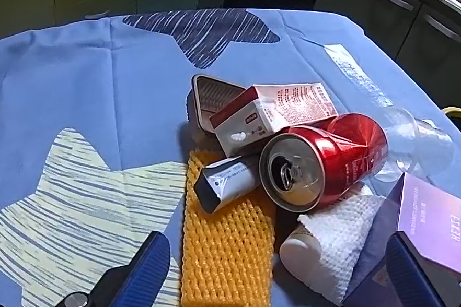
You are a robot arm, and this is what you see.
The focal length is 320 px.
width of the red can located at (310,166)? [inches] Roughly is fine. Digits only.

2

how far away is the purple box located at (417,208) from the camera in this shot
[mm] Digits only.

192

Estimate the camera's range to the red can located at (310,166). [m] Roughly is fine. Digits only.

0.21

